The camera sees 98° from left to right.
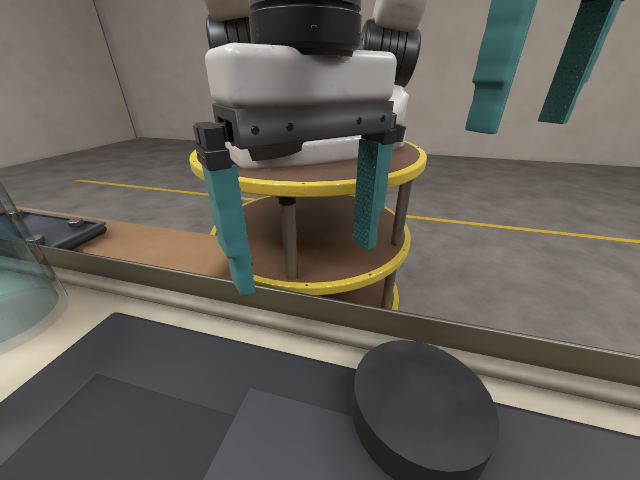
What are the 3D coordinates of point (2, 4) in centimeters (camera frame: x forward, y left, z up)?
(355.5, 406.2, 301.3)

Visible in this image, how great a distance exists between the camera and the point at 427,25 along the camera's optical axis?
3.690 metres

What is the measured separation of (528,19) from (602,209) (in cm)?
345.5

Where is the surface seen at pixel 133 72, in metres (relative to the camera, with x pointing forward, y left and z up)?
(5.080, 3.409, 3.062)

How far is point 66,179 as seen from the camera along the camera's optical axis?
3327mm

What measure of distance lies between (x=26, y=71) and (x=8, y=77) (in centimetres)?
25.4

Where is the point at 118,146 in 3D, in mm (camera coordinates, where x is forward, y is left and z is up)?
(4932, 3576, 1659)

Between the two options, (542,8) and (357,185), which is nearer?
(357,185)

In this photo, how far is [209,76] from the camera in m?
0.158

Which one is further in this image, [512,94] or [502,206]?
[512,94]

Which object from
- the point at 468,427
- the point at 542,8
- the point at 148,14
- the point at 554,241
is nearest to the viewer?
the point at 468,427

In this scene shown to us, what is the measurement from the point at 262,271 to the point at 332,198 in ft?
1.559

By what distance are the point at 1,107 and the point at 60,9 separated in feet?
5.846

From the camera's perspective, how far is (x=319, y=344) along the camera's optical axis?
0.873 feet

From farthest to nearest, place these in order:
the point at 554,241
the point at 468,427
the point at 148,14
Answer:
1. the point at 148,14
2. the point at 554,241
3. the point at 468,427

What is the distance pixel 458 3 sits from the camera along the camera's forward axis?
11.512 feet

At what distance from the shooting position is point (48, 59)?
13.395 ft

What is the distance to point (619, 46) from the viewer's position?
3325 mm

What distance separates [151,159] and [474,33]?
4.787m

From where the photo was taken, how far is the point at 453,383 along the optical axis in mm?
175

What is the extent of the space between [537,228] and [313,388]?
8.916 feet

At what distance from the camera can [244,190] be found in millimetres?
499

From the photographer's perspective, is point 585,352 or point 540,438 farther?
point 585,352
